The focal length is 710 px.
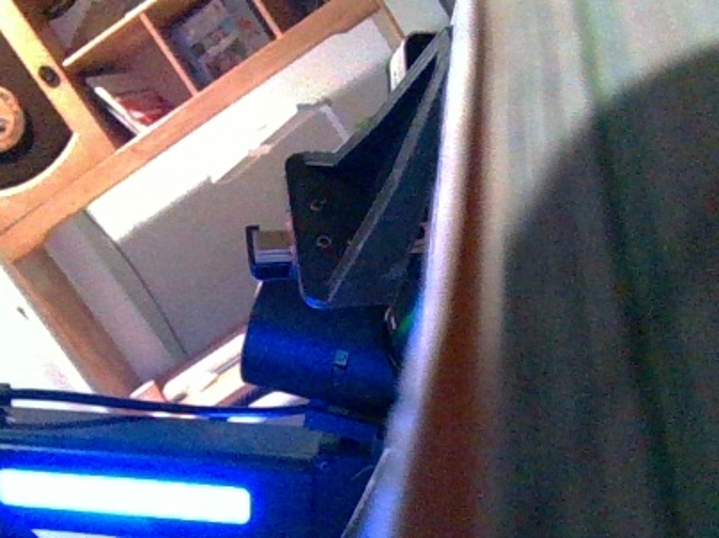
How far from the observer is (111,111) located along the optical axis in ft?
5.674

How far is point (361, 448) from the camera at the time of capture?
11.89 inches

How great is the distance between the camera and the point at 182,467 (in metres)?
0.312

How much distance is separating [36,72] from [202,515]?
1.610 meters

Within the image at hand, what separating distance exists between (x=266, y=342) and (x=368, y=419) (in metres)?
0.054

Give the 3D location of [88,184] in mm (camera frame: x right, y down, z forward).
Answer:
(-640, -198, 1703)

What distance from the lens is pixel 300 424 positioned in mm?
319

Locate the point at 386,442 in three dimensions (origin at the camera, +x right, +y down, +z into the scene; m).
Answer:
(0.012, 0.077, 0.311)

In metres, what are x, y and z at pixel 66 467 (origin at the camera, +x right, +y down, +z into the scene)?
(-0.134, 0.091, 0.322)

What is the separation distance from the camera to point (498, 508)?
0.081 meters

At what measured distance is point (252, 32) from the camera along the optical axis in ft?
5.824

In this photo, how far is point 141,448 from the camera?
1.043 ft

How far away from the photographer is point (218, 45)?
1.781 meters

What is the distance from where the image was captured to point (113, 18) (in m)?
1.781
